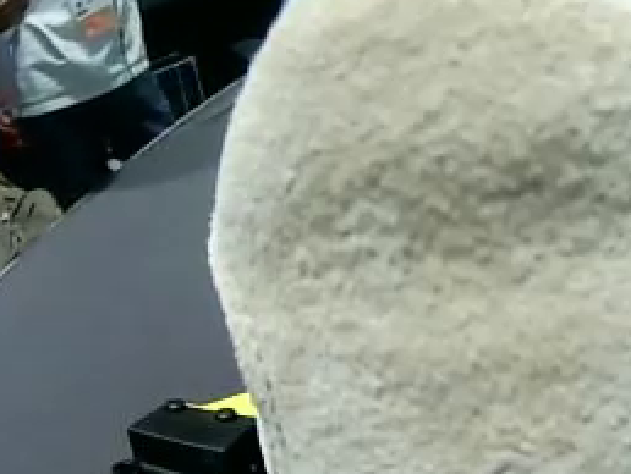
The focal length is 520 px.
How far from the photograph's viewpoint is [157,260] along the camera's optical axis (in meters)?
0.296

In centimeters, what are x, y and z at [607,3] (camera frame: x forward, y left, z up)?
(4.1, -2.7, 2.3)

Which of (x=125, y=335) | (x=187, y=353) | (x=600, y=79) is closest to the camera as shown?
(x=600, y=79)

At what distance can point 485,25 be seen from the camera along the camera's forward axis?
0.044 m

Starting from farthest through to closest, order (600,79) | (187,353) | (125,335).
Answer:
(125,335) → (187,353) → (600,79)

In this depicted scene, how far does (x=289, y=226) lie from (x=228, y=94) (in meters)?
0.686

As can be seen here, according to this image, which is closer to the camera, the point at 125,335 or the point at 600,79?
the point at 600,79

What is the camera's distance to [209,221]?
1.058 ft

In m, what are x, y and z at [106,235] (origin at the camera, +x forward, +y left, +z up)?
(0.357, 0.155, -0.002)

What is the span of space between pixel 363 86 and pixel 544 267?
0.025 metres

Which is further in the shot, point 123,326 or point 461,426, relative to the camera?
point 123,326

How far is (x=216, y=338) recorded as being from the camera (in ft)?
0.704

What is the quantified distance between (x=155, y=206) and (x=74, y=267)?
8.0 centimetres

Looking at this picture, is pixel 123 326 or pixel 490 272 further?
pixel 123 326

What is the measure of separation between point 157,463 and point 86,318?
20.2 cm

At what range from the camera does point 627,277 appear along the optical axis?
0.045 metres

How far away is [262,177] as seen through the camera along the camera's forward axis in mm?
57

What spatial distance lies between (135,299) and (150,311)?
20 millimetres

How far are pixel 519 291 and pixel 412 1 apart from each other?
0.101 feet

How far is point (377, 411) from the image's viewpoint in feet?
0.180

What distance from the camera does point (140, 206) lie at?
38.6 cm

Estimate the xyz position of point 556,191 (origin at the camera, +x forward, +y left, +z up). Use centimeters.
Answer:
(4.5, -2.3, 0.4)

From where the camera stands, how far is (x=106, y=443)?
0.176 metres
